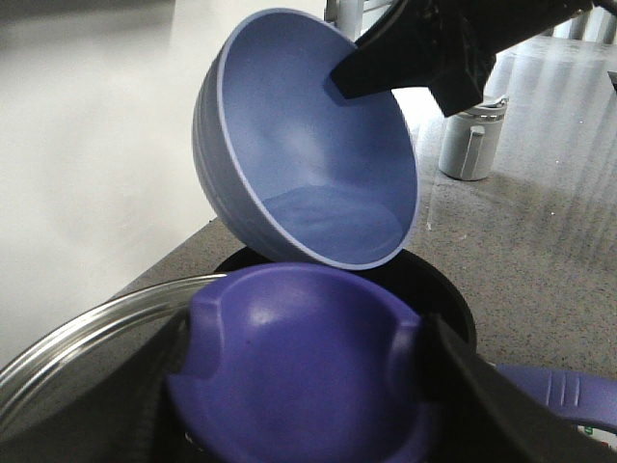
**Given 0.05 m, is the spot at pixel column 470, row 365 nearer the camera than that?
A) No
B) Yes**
A

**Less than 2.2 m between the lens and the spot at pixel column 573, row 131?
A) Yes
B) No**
A

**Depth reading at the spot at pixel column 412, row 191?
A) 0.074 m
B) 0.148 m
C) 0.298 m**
C

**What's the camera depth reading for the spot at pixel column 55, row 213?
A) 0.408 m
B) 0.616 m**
A

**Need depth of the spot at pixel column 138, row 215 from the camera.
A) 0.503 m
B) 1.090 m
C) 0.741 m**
A

